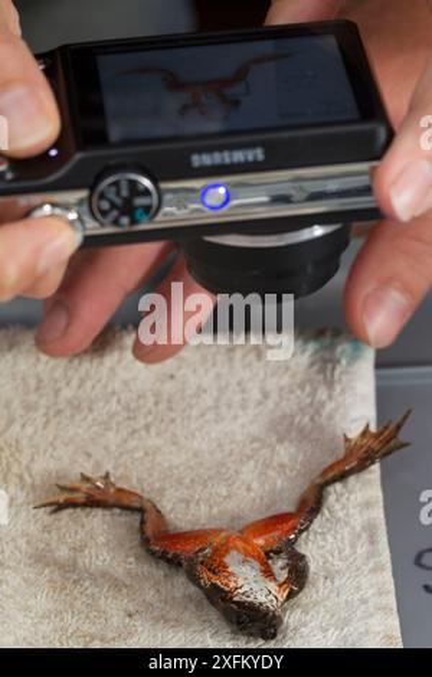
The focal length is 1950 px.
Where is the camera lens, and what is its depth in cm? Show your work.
Pixel: (268, 261)
Opposite edges: (189, 267), (342, 254)
Size in the image = sqrt((342 - 189)^2 + (267 - 254)^2) = 154 px
True size ≈ 4.1 cm
Distance from the camera = focal length * true size / size in the image = 1950 * 4.1 / 154 = 51.9 cm
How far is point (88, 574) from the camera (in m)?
0.55
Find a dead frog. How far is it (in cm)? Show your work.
Pixel: (246, 550)
Opposite edges: (42, 504), (405, 444)
Size in the image = sqrt((405 - 42)^2 + (504 - 444)^2) = 368 px
True size ≈ 10.4 cm
Distance from the camera = focal length * true size / size in the image = 1950 * 10.4 / 368 = 55.1 cm
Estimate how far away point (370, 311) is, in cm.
56.4
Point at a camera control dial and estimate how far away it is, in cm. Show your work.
Pixel: (124, 199)
Opposite edges: (91, 200), (159, 196)
Size in the image = sqrt((159 - 91)^2 + (200 - 196)^2) = 68 px
True size ≈ 1.7 cm
Distance from the camera = focal length * true size / size in the image = 1950 * 1.7 / 68 = 48.8 cm
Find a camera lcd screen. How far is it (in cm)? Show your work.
Pixel: (226, 90)
Opposite edges: (102, 95), (347, 81)
Size in the image = sqrt((347 - 102)^2 + (95 - 81)^2) = 245 px
True size ≈ 6.3 cm
Distance from the camera = focal length * true size / size in the image = 1950 * 6.3 / 245 = 50.1 cm
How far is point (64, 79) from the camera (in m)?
0.50
